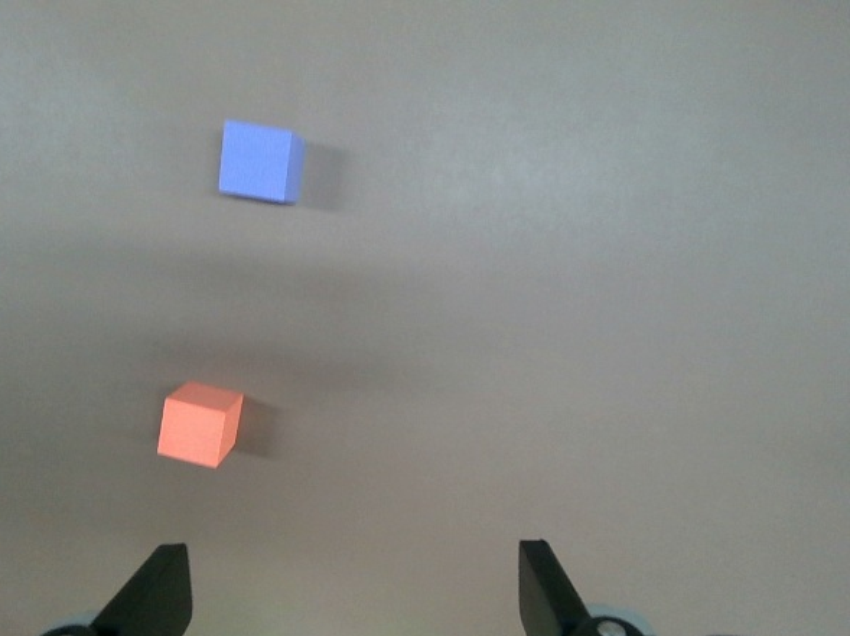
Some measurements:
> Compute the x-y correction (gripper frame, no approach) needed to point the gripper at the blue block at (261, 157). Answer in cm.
9.9 cm to the left; 18.7 cm up
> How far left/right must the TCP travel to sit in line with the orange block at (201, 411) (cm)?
17.3 cm to the left
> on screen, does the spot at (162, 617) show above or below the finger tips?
Below
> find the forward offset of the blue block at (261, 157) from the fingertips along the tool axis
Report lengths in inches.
About 13.6 in
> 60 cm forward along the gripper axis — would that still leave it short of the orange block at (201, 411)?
No
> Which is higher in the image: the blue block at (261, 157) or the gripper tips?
The blue block at (261, 157)
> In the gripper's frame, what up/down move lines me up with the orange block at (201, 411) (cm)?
4.7 cm down
